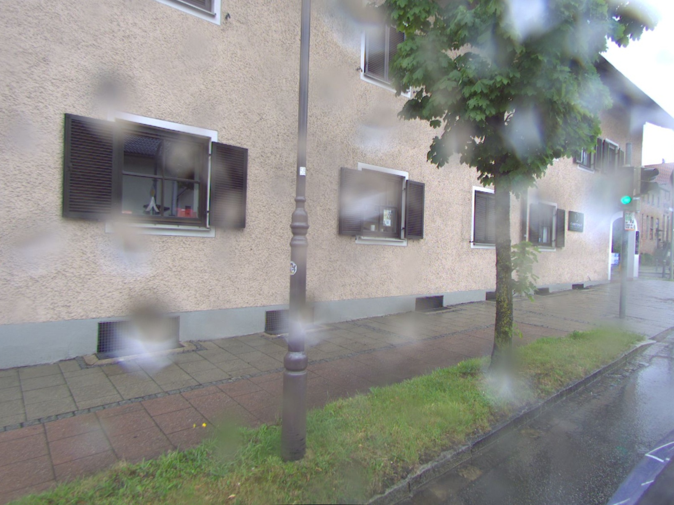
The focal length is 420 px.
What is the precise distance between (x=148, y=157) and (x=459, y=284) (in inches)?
284

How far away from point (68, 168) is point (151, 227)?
1127 mm

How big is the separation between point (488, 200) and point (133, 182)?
9060 millimetres

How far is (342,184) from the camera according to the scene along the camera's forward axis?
7.24m

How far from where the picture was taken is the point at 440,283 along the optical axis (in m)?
9.28

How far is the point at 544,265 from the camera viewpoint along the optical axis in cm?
1247

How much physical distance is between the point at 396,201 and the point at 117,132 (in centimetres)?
533

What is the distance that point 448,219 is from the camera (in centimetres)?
939

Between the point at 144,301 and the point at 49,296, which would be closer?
the point at 49,296

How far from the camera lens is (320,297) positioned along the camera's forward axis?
712cm

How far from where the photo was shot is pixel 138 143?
7.93m

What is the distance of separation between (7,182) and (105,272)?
1.34 metres

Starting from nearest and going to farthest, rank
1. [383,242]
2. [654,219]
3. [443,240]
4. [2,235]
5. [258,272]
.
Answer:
[2,235] → [258,272] → [383,242] → [443,240] → [654,219]

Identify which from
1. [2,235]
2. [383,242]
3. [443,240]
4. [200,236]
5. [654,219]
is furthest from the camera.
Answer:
[654,219]

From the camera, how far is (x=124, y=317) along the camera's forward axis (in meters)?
5.10

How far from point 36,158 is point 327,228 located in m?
4.18

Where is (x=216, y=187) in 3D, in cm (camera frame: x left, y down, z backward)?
(169, -88, -580)

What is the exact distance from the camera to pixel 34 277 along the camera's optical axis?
4.50 metres

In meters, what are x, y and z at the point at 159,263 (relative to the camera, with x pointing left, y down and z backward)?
(2.31, 0.13, -5.38)

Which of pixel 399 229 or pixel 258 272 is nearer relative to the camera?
pixel 258 272

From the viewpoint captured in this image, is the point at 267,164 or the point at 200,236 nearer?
the point at 200,236

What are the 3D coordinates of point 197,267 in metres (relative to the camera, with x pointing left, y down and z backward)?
(1.92, 0.20, -5.69)

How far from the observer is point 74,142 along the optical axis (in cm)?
464
